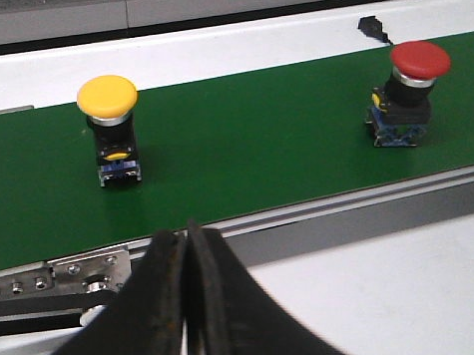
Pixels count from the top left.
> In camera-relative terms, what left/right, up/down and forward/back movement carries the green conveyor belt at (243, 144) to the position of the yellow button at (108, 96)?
Left 9.2 centimeters, then up 2.7 centimeters, then back 9.1 centimeters.
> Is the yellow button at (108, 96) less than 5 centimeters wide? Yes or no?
Yes.
